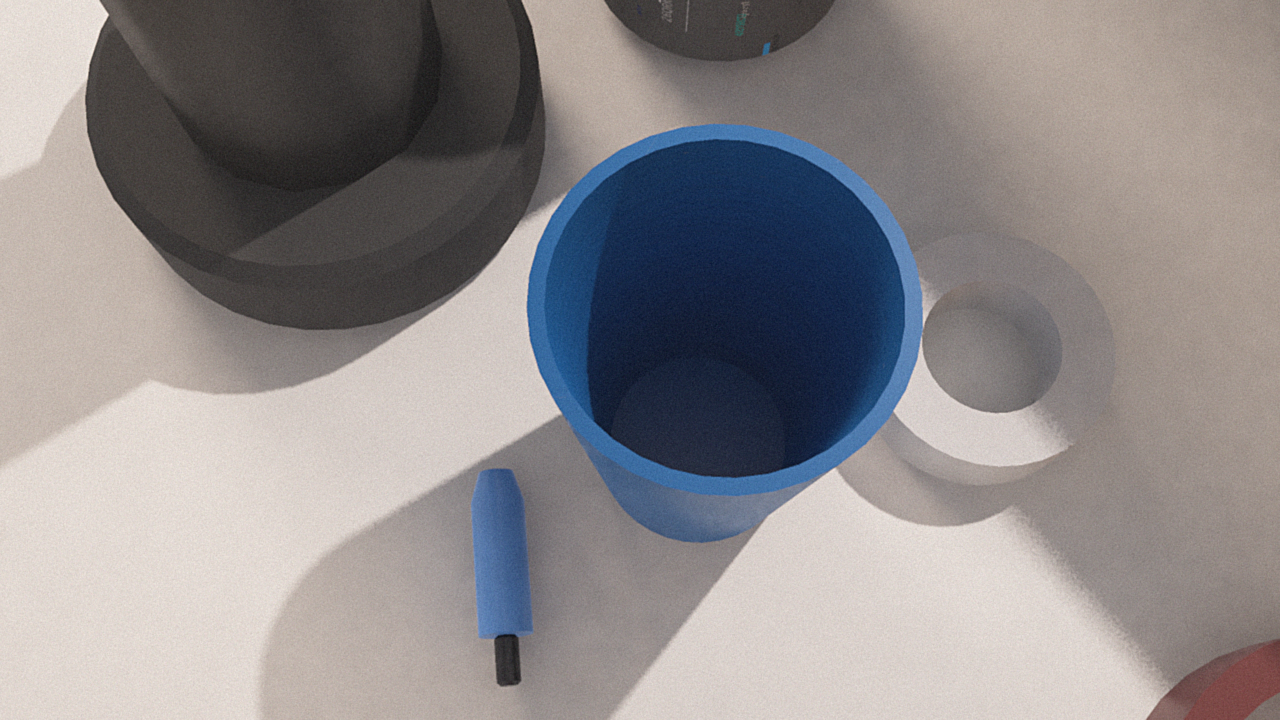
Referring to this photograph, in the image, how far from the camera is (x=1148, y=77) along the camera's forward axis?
34.8cm

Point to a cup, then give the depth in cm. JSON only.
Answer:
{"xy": [722, 322], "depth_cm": 30.0}

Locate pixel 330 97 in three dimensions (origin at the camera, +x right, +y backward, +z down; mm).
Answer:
(-61, -265, -52)

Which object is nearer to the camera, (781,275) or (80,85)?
(781,275)

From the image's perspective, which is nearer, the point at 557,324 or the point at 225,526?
the point at 557,324

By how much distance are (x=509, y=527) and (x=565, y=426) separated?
0.031 meters

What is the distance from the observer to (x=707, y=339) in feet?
1.015

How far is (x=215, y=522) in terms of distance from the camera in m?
0.310

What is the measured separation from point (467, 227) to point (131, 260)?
0.300 ft

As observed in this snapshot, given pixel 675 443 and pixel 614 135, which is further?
pixel 614 135

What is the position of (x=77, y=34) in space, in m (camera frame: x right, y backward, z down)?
(-0.147, -0.350, -0.085)

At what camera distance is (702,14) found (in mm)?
322

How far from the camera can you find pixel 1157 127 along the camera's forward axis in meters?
0.344

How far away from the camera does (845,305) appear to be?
25.6 centimetres

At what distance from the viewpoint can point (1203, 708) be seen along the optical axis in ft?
0.903

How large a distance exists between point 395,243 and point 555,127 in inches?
2.64

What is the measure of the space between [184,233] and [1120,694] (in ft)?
0.760

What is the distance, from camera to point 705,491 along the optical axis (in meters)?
0.215
